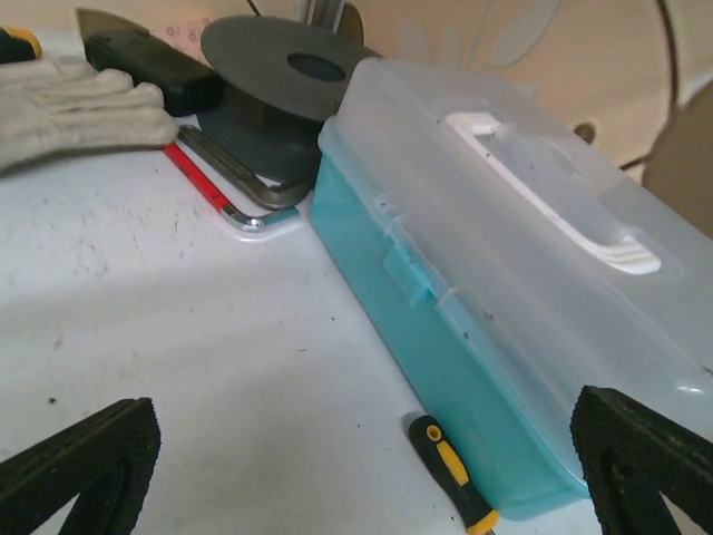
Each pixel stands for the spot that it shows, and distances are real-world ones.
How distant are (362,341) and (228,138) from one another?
0.208 m

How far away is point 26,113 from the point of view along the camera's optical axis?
0.276 metres

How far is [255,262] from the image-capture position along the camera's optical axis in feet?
0.982

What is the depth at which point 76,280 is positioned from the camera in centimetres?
24.7

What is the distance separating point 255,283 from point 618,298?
206 mm

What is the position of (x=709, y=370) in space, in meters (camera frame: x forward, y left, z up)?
(0.154, -0.128, -0.038)

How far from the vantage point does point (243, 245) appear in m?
0.307

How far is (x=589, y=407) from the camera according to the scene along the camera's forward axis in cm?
8.8

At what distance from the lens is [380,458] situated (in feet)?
0.749

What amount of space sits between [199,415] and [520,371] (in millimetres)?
156

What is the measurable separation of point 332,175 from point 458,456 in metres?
0.187

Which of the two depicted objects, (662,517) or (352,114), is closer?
(662,517)

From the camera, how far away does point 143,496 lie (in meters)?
0.090

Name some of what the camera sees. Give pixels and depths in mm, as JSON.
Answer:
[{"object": "small screwdriver", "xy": [455, 474], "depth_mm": 222}, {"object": "blue toolbox", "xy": [501, 323], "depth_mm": 201}]

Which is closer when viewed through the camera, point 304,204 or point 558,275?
point 558,275

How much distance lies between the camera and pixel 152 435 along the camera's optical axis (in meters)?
0.094

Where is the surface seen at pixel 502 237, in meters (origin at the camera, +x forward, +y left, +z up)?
(0.198, -0.069, 0.013)
